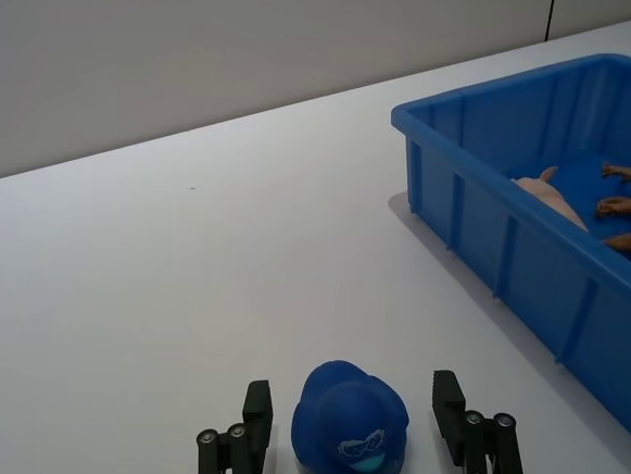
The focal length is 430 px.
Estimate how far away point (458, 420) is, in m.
0.156
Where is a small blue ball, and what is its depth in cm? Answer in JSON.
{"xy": [349, 420], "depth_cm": 13.8}
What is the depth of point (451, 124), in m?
0.269
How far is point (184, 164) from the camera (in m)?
0.381
